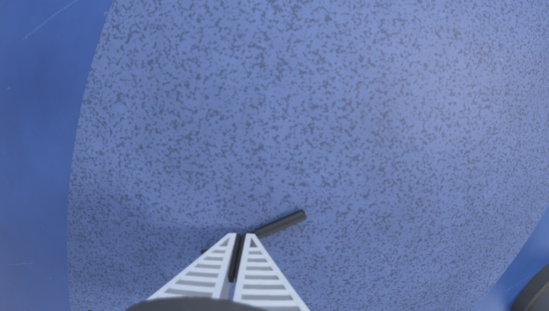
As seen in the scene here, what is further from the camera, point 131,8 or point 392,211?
point 392,211

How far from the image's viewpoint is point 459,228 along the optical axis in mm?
163

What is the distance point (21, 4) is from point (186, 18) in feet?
0.423

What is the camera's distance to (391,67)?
5.17 inches

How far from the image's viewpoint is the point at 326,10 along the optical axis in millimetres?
123

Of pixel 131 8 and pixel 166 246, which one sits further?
pixel 166 246

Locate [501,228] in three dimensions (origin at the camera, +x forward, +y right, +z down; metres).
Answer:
(0.165, 0.177, 0.057)

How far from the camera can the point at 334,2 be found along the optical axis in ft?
0.399

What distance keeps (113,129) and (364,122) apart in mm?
137

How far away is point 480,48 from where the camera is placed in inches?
4.96

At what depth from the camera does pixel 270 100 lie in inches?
5.39

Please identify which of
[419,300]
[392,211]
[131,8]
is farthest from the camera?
[419,300]

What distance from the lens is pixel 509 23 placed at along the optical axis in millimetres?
120

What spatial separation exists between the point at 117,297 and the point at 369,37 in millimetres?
250

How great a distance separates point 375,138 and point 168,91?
0.111 m

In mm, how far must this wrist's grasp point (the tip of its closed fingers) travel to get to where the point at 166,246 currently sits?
54

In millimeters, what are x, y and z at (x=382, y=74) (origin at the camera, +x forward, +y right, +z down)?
(133, 55, -41)

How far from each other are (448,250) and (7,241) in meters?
0.378

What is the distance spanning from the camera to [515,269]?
18.4 cm

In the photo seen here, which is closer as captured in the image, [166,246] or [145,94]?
[145,94]

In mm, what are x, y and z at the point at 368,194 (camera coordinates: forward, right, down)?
(153, 53, 22)

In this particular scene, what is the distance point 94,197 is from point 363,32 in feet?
0.604

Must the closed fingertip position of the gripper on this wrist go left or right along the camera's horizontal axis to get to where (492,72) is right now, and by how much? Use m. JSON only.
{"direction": "right", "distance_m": 0.150}

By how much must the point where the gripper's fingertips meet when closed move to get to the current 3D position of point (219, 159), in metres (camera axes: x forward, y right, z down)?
(-0.004, -0.011, -0.043)

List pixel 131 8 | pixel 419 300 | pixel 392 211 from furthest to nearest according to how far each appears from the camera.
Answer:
pixel 419 300 → pixel 392 211 → pixel 131 8

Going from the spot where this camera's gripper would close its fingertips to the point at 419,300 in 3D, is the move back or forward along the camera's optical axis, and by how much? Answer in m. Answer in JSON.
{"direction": "forward", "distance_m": 0.033}

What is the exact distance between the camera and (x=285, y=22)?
12.5 cm
